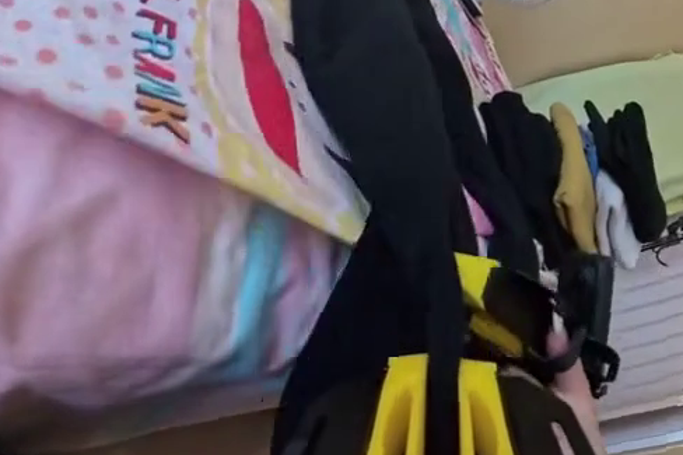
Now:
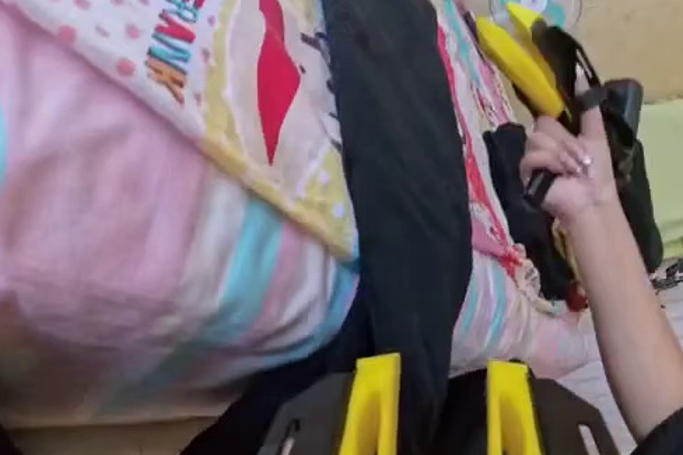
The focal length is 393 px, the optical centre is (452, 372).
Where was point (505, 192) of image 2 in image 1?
[505, 164]
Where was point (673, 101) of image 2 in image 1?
[671, 56]
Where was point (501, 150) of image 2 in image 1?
[499, 121]
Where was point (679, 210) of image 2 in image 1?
[680, 167]
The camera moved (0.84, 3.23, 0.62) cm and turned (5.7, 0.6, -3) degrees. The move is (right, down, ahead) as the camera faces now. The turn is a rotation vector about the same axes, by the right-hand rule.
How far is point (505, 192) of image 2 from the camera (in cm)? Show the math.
In image 1: (505, 164)
Lens distortion: too large to triangulate
Depth ≈ 77.3 cm
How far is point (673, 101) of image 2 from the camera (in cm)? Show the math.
In image 1: (671, 56)
Lens distortion: too large to triangulate
Depth ≈ 184.1 cm
